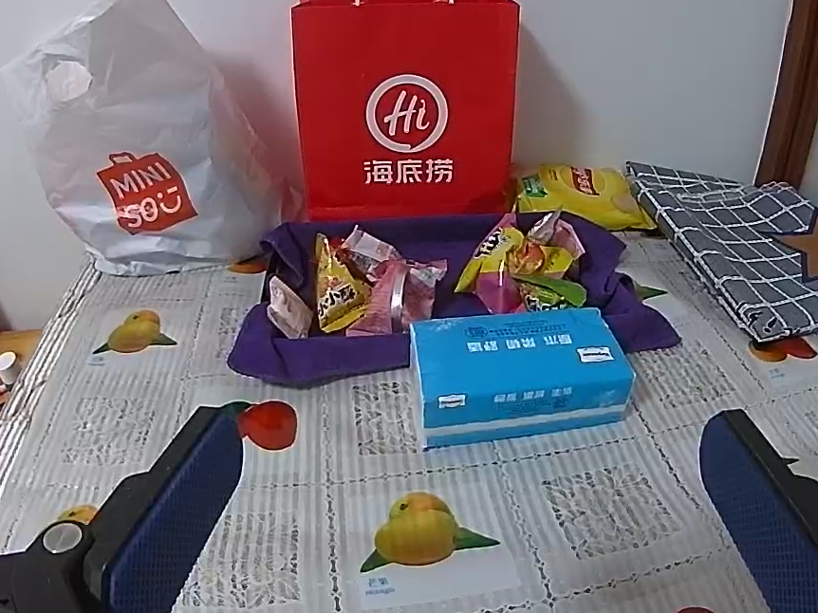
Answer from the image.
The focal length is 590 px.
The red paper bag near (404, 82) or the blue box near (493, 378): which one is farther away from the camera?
red paper bag

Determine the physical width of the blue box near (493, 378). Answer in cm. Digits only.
9.1

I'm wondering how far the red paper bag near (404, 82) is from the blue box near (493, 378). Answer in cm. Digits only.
32.1

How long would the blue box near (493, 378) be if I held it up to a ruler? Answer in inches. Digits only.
6.0

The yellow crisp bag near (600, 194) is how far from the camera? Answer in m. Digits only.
0.710

